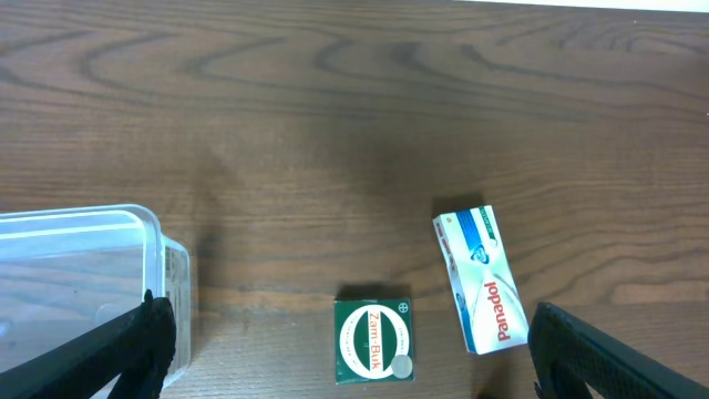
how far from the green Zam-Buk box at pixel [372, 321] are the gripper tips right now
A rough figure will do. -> 8 in
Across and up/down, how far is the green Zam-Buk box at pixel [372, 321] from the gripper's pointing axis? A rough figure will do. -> right 1 in and down 6 in
